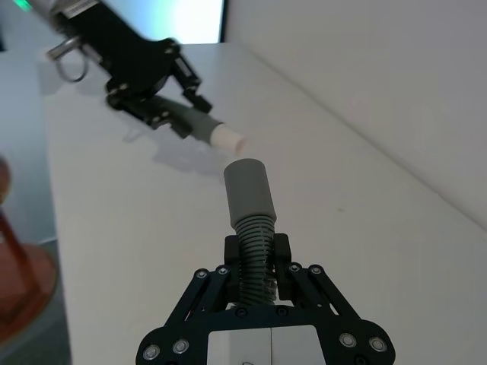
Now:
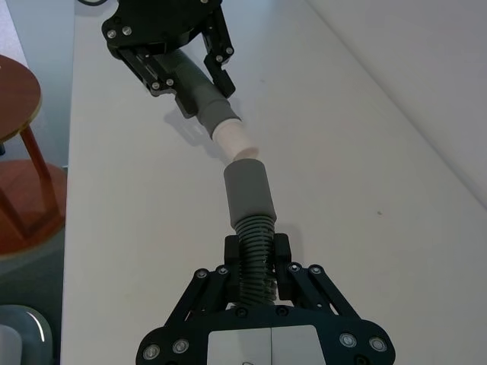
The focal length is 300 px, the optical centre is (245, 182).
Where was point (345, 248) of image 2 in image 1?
[305, 245]
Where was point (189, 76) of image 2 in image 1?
moved
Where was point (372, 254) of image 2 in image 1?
[328, 244]
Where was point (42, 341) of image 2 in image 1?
out of view
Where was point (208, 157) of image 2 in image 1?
[165, 201]
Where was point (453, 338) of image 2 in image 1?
[413, 293]
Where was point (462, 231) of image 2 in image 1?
[396, 204]
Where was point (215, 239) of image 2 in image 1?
[189, 270]
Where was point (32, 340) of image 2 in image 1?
out of view
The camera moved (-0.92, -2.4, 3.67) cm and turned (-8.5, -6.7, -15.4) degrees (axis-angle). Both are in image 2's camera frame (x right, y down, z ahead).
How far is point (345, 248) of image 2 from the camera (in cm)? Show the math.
In image 1: (305, 245)
Lens distortion: small
Without the rotation = (305, 245) rotated by (8.5, 6.7, 15.4) degrees = (327, 219)
Disparity in y = 219 - 248 = -29 px
Pixels from centre = 219 - 182 = 37 px
Depth = (focal length * move down - pixels from centre * move ahead) / disparity = (300 * (-2.4) - 37 * 3.67) / (-29) = (-720 - 135.79) / (-29) = -855.79 / (-29) = 29.5 cm
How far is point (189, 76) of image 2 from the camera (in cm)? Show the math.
In image 1: it moved, so can't triangulate
Depth: about 21.1 cm
